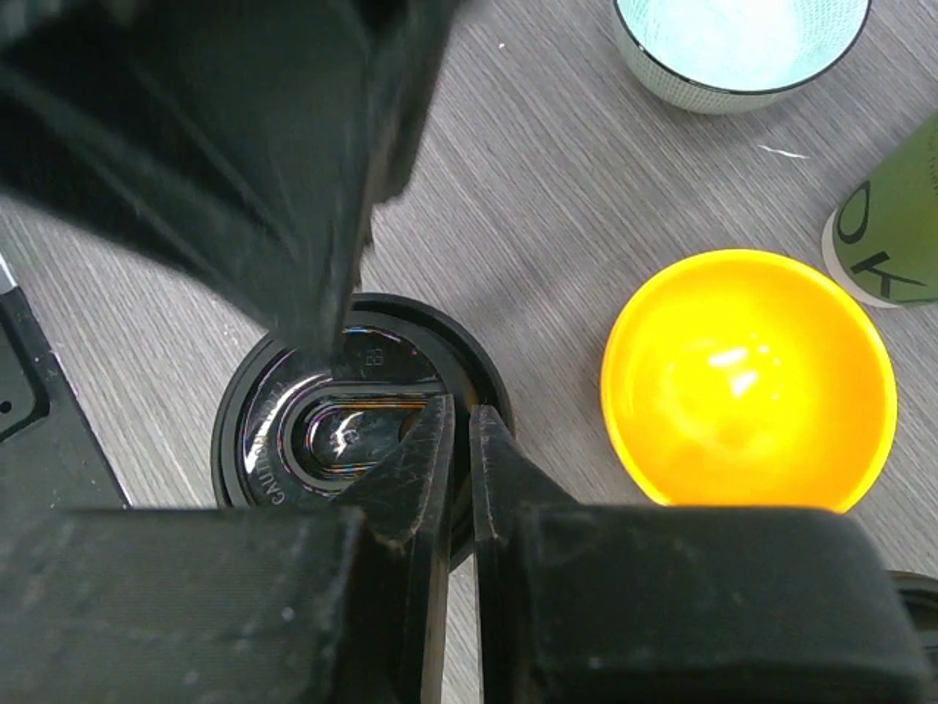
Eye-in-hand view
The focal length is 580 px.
**How much lateral travel brings the tool tip in line with the yellow bowl at column 748, row 382 in centimeters? Tell me briefly.**
Maybe 12.5 cm right.

**Can you tell how far the yellow bowl at column 748, row 382 is from the camera in centimeters? Tell me briefly.**
Somewhere near 25.3 cm.

